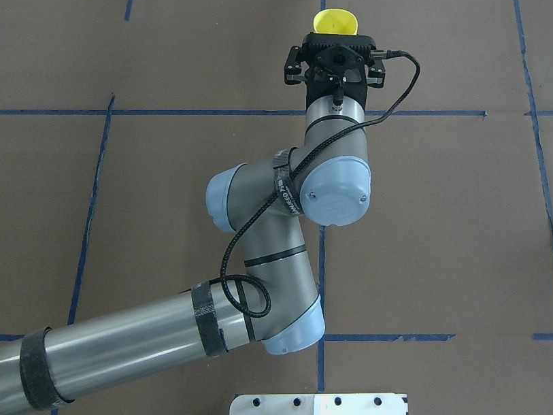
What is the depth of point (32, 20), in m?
0.973
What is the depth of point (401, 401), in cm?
71.6
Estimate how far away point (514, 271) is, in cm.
79.4
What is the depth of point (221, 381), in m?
0.733
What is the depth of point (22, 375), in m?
0.460
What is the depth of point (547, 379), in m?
0.737
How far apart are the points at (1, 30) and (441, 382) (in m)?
1.053
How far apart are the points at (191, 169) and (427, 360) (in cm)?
51.5
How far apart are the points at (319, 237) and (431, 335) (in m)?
0.241
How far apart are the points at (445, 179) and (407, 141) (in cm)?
10.0
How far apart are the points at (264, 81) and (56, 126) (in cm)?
39.7
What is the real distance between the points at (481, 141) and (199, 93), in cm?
53.9
